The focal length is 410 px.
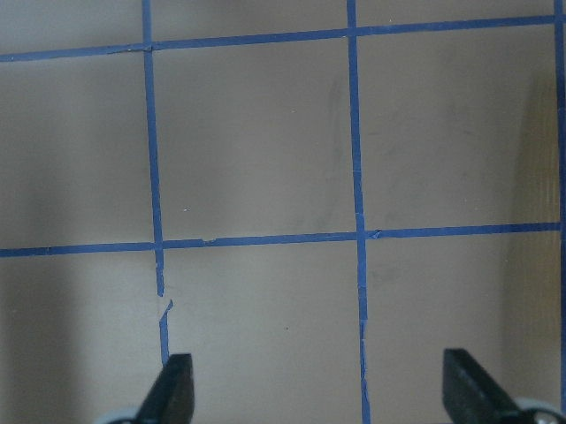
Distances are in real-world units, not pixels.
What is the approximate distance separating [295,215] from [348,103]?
14.4 cm

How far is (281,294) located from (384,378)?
0.160 metres

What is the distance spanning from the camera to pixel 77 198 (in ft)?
1.635

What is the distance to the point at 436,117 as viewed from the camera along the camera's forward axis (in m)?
0.472

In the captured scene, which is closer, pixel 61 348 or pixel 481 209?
pixel 481 209

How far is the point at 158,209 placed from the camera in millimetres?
495

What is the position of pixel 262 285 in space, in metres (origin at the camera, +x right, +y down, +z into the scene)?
(-0.026, 0.087, 0.495)

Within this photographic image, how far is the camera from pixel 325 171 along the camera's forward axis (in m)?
0.482

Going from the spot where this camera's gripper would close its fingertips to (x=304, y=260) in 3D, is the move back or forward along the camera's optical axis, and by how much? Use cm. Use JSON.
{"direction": "forward", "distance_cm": 33.0}

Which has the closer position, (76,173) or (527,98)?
(527,98)

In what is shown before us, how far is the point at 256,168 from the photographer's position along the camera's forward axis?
0.486 m

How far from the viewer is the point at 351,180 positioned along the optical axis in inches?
18.96

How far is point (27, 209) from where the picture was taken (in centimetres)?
50.2

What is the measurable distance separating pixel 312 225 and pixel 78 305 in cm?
30.6

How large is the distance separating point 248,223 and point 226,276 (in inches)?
2.79

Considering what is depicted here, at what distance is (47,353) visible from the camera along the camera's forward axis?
1.685 feet

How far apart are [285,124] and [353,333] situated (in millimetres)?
262

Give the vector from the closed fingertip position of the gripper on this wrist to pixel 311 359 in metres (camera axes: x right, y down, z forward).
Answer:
(0.021, 0.120, 0.337)

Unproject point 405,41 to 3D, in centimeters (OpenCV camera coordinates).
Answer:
(13.9, -19.6, 46.8)

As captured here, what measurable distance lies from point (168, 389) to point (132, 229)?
1.338 feet

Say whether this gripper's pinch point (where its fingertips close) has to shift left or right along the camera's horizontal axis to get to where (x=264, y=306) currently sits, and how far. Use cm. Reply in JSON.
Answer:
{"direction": "left", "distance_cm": 3.5}

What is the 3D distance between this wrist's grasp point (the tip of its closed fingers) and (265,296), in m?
0.339

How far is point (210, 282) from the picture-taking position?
497mm

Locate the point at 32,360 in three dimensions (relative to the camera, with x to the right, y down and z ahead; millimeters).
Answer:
(-318, 187, 515)
